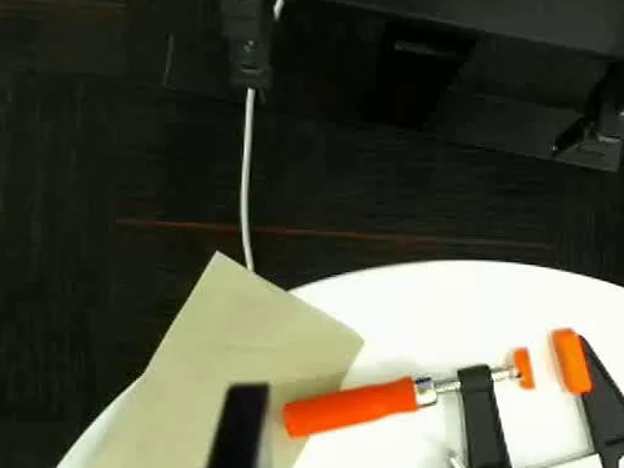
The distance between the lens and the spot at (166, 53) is 1281 millimeters.
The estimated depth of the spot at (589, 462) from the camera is 546 millimeters.
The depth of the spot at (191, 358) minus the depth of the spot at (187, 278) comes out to -711 millimeters.
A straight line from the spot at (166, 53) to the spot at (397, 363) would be 833 millimeters long.
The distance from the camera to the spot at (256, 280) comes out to 554 millimeters.
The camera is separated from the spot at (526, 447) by 552 millimeters.
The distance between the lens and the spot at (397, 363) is 555 millimeters.
